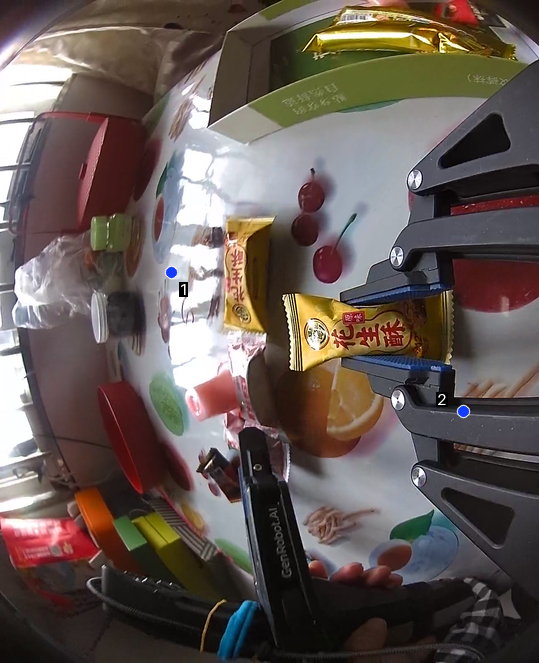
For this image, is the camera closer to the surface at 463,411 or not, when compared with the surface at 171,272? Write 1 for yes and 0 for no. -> 1
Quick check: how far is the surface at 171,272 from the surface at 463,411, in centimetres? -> 25.9
